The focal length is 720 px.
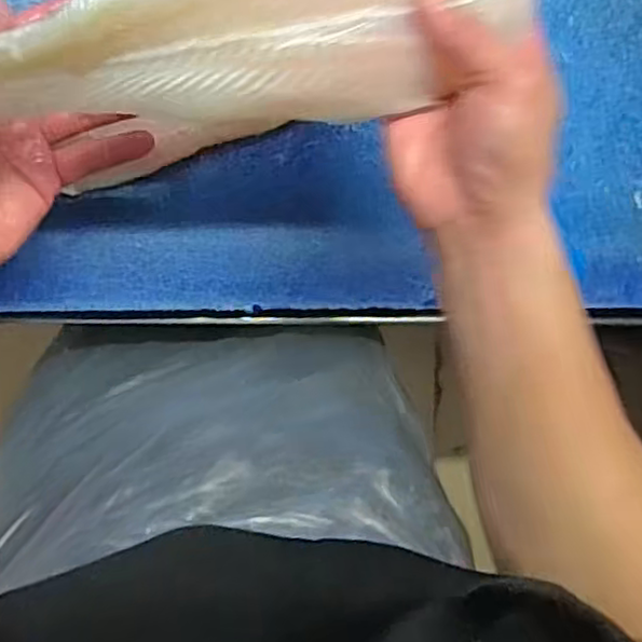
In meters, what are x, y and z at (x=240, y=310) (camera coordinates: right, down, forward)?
(-0.056, -0.010, 0.487)

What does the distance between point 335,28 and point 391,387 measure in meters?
0.269

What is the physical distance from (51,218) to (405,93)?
0.242m

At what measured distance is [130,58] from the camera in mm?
299

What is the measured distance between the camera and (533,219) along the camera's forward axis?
13.39 inches

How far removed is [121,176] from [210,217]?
0.214 ft

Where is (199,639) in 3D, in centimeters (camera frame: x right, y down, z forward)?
(-4.0, 9.8, 23.9)

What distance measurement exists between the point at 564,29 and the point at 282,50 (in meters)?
0.311

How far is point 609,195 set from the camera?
552 millimetres

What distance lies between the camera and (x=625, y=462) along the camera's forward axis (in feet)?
1.209

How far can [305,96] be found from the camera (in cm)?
33.5

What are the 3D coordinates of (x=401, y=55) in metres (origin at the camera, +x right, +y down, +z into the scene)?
(0.038, -0.128, 0.335)

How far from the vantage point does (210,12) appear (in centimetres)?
29.9

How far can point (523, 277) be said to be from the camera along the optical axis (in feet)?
1.135

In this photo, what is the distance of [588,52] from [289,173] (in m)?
0.253

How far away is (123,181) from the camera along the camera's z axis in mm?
456

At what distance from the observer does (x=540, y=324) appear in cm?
35.3
